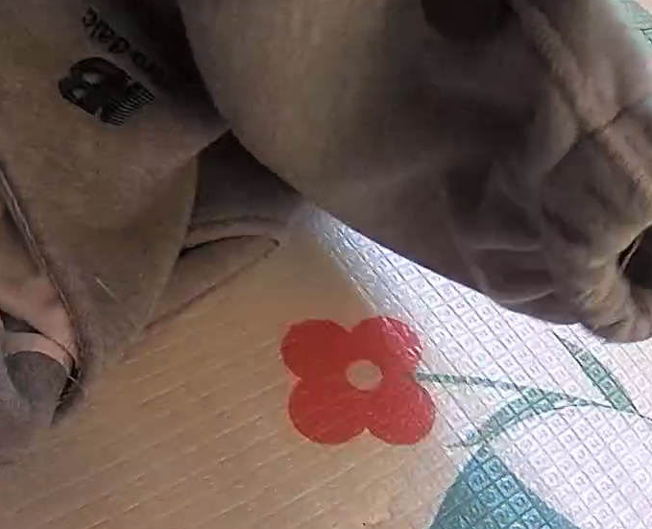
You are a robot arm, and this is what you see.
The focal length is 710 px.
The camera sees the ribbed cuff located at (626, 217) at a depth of 136 mm.
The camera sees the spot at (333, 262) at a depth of 280 mm.
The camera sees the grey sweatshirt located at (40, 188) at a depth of 164 mm.
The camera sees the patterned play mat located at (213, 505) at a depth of 205 mm.
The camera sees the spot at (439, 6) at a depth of 147 mm.
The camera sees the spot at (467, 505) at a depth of 224 mm.
